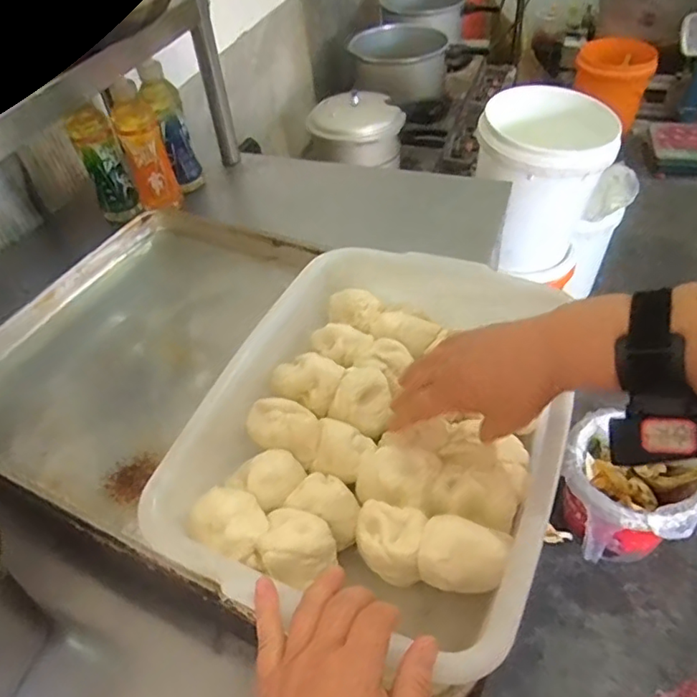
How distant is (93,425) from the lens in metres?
0.585

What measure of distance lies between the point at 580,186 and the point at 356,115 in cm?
69.8

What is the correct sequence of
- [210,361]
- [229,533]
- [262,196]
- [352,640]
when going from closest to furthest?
[352,640] < [229,533] < [210,361] < [262,196]

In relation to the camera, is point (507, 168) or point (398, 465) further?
point (507, 168)

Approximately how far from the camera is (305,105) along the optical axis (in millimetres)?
2061

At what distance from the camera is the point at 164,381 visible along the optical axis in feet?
2.023

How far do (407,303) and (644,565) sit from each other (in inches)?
43.30

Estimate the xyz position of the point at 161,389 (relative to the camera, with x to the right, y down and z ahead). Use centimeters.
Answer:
(-19.9, 4.4, 61.1)

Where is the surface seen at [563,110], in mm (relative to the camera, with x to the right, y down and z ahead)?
(475, -526, 1271)

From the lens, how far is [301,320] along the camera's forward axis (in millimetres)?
570

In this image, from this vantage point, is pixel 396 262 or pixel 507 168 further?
pixel 507 168

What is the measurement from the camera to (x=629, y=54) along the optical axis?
7.132 ft

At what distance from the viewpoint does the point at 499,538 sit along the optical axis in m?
0.396

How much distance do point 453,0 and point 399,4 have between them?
211 mm

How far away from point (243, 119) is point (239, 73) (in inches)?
4.78

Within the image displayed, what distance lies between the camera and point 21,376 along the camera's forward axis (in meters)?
0.636

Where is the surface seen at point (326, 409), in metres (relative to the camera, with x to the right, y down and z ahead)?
(-0.020, 0.056, 0.523)

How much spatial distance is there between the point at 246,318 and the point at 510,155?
830 mm

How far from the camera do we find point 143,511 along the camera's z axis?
0.406m

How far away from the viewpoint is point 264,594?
34.9 cm

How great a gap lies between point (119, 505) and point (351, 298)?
0.292 metres

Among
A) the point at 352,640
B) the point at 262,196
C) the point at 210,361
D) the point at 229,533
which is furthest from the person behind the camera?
the point at 262,196
